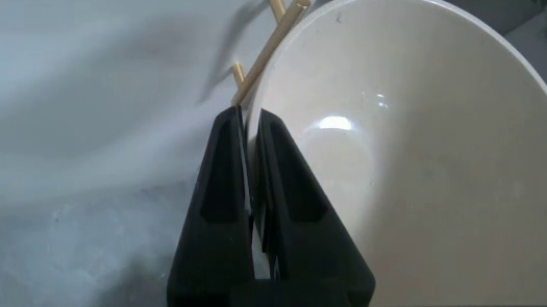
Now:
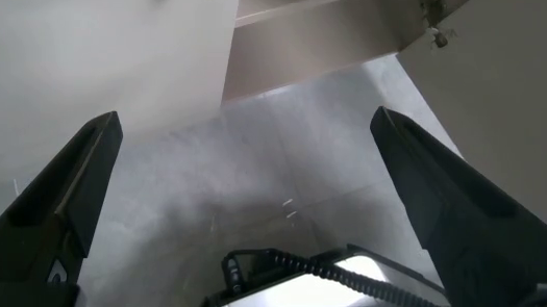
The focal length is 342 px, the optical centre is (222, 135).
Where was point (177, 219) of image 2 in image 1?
[139, 270]
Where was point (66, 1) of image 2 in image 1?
[155, 103]
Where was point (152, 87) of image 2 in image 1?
[159, 153]
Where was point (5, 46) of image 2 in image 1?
[104, 121]
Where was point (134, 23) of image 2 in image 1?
[179, 115]
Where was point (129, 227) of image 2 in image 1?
[93, 275]
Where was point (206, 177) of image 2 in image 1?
[169, 233]
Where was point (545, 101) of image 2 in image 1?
hidden
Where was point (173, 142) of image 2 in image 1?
[143, 199]
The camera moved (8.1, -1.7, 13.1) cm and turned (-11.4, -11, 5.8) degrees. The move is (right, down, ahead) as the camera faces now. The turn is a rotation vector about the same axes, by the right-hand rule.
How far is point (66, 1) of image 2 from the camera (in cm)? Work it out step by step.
Match in image 1: (155, 103)
Lens distortion: small
Corrected for the turn = (155, 103) rotated by (11.4, 11, -5.8) degrees = (214, 37)
Disparity in x = 214 - 66 = 148 px
Pixels from centre = 214 - 222 = -8 px
Depth = (focal length * move right - pixels from centre * move ahead) / disparity = (342 * 8.1 - (-8) * 13.1) / 148 = (2770.2 - (-104.8)) / 148 = 2875 / 148 = 19.4 cm
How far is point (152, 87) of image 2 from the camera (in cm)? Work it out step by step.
Match in image 1: (159, 153)
Lens distortion: small
Corrected for the turn = (159, 153) rotated by (11.4, 11, -5.8) degrees = (224, 88)
Disparity in x = 224 - 152 = 72 px
Pixels from centre = 224 - 222 = 2 px
Depth = (focal length * move right - pixels from centre * move ahead) / disparity = (342 * 8.1 - 2 * 13.1) / 72 = (2770.2 - 26.2) / 72 = 2744 / 72 = 38.1 cm
